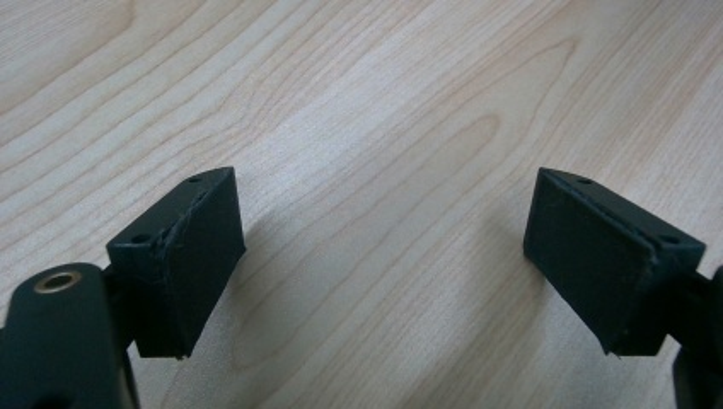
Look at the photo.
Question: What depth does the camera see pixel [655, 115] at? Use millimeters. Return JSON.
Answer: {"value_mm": 126}

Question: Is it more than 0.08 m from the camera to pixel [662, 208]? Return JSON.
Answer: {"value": true}

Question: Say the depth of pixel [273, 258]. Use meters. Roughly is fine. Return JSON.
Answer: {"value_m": 0.10}

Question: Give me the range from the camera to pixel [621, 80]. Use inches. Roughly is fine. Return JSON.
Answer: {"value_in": 5}

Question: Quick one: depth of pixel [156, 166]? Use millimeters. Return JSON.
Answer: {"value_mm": 113}

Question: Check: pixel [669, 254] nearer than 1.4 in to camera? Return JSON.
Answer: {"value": false}

